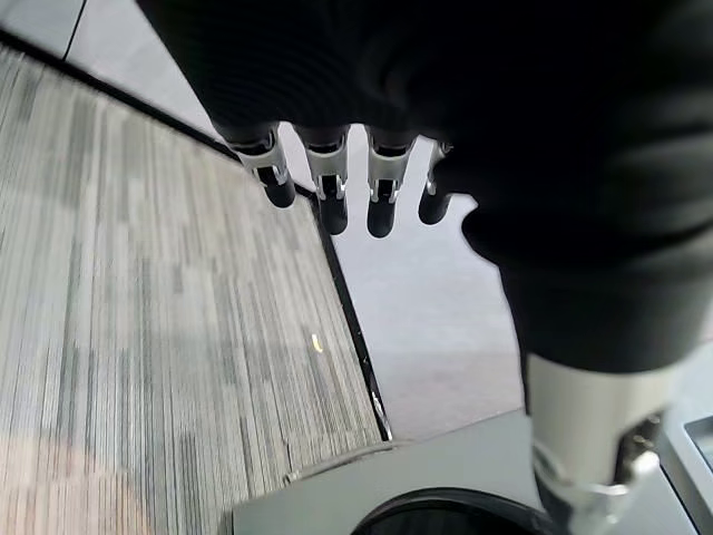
Are the camera and the spot at [357, 475] less than 0.79 m apart? Reply YES or NO. YES
What's the 3D distance the spot at [78, 346] to the spot at [246, 311]? Tell me briefly. Somewhere around 0.337 m.
Answer this for the image: the spot at [139, 166] closer to the camera than the spot at [110, 314]? Reply YES or NO. NO
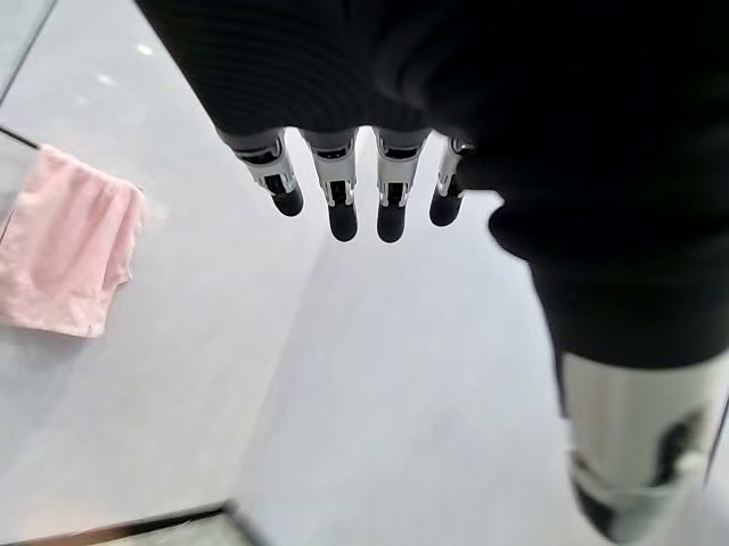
Are the camera and the spot at [257, 366] less than 0.75 m apart? Reply YES or NO. NO
What's the 3D distance the spot at [257, 366] to the spot at [281, 315]? Tell me briefly. Somewhere around 0.173 m.
Answer this for the image: the spot at [281, 315] closer to the camera than the spot at [449, 360]? Reply YES or NO. NO
